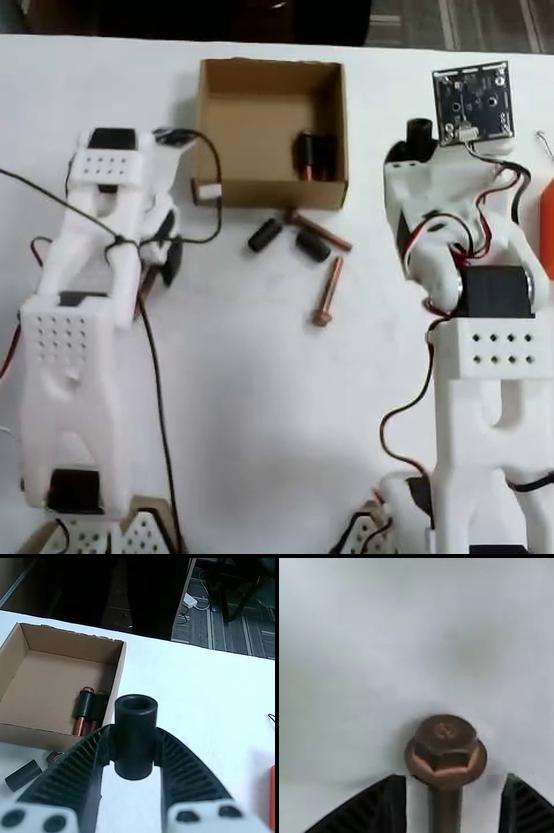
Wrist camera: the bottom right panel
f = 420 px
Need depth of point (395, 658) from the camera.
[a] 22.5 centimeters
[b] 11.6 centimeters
[b] 11.6 centimeters

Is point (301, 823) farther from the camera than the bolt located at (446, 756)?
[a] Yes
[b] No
[a] Yes

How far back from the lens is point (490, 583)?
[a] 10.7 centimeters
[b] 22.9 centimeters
[a] 10.7 centimeters

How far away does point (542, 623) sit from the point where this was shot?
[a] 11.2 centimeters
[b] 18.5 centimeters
[a] 11.2 centimeters

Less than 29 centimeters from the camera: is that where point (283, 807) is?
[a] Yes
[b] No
[a] Yes

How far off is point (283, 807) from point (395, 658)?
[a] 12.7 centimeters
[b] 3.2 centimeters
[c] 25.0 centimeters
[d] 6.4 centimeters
[d] 6.4 centimeters

